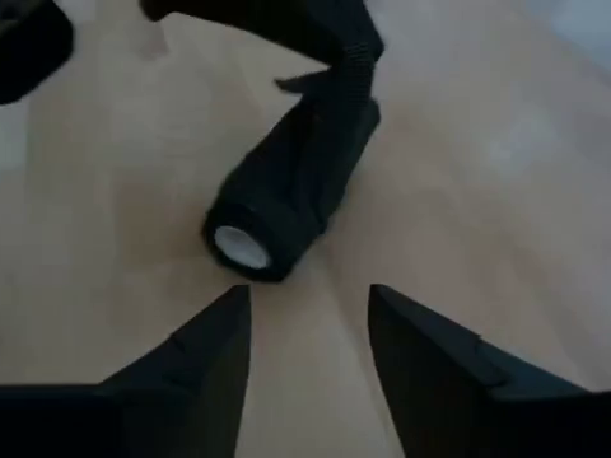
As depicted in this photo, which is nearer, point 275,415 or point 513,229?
point 275,415

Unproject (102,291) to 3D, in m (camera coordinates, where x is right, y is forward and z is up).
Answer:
(-0.085, 0.166, -0.026)

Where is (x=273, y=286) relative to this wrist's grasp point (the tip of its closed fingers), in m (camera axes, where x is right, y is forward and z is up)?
(-0.015, 0.068, -0.006)

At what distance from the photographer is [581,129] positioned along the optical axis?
266 millimetres

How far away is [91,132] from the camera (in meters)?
0.22

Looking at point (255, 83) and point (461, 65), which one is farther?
point (461, 65)

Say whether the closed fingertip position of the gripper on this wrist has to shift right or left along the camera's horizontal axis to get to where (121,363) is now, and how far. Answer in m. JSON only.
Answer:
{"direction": "left", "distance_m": 0.070}

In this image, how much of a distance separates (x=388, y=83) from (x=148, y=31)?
0.550 ft

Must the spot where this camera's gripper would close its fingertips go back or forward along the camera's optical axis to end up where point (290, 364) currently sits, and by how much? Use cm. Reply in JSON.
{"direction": "forward", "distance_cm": 5.0}

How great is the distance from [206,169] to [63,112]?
0.10m

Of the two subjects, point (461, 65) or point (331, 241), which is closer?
point (331, 241)

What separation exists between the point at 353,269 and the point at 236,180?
0.07 meters

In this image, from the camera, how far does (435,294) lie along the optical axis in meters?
0.19

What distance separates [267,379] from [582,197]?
0.19 metres

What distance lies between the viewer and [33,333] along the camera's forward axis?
15.2cm

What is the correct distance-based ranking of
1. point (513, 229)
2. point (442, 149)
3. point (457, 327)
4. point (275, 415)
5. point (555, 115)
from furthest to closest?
point (555, 115), point (442, 149), point (513, 229), point (275, 415), point (457, 327)

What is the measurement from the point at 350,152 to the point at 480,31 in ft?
0.80

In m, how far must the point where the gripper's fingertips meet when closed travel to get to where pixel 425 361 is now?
0.04

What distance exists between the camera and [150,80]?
0.814 feet

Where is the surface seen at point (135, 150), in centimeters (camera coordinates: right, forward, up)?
(-9.1, 21.4, 4.2)

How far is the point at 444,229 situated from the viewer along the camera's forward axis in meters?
0.21

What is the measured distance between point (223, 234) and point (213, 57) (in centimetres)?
16.5

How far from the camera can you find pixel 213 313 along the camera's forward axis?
0.08 meters

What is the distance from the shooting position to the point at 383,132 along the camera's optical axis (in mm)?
244

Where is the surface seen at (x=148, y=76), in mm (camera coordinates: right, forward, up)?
(-98, 250, 95)

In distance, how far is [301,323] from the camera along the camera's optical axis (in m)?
0.17

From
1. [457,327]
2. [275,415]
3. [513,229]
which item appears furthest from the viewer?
[513,229]
